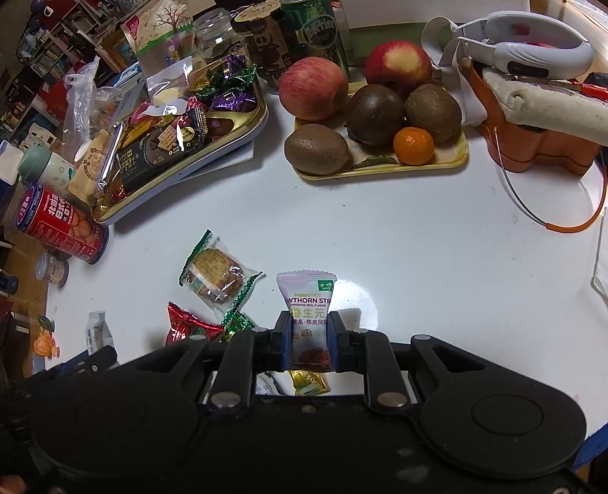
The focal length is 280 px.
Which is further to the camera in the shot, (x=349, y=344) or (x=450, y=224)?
(x=450, y=224)

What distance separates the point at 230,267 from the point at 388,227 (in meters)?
0.153

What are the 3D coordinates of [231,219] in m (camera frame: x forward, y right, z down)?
(0.305, -0.088, -0.033)

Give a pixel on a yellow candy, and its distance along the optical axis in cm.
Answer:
(309, 383), 21.3 cm

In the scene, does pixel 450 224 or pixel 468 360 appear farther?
pixel 450 224

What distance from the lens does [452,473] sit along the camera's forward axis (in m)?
0.033

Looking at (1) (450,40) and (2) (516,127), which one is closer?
(2) (516,127)

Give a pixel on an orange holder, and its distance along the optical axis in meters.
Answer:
(539,148), 0.202 meters

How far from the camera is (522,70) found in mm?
171

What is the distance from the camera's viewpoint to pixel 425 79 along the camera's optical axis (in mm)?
240

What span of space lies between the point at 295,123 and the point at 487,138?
22.1 centimetres

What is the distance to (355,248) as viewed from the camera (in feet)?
0.836

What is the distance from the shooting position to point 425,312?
0.219 meters

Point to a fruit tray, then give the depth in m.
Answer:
[380, 169], 0.259 m

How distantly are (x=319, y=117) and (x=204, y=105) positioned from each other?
14.4 cm

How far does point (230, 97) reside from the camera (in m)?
0.292

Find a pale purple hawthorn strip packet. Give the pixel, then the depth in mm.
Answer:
(307,304), 142 mm

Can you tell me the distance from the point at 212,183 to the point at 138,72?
1.732 feet

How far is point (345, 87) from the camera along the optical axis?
275mm

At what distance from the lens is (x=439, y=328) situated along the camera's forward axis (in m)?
0.211

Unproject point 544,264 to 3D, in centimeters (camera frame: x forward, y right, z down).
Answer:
(19.7, 21.7, 1.4)
